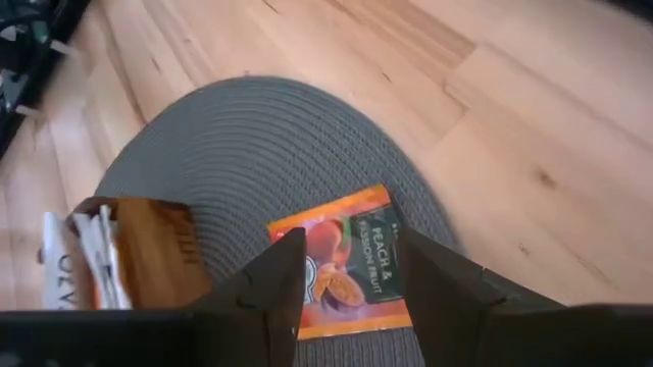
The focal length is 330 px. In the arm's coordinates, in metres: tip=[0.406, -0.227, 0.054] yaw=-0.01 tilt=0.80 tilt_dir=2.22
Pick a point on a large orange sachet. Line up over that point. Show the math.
Large orange sachet: pixel (354, 304)
Where the gripper would land: (408, 250)
Error right in the image ≈ -0.027 m
Error up in the image ≈ -0.025 m
Image right, in the arm's axes = (cos(yaw), sin(yaw)) = (cos(-0.01), sin(-0.01)) = (1.000, -0.010)
Image up, in the arm's axes = (-sin(yaw), cos(yaw)) = (0.010, 1.000)
Move = error right × image right + error up × image up = -0.027 × (1.000, -0.010) + (-0.025) × (0.010, 1.000) = (-0.027, -0.025) m
Target = tip + move = (0.406, -0.227) + (-0.027, -0.025) = (0.379, -0.252) m
Distance to move = √((-0.027)² + (-0.025)²) = 0.037 m
Lined up to begin with (within 0.02 m)? 0.037 ≥ 0.02, so no
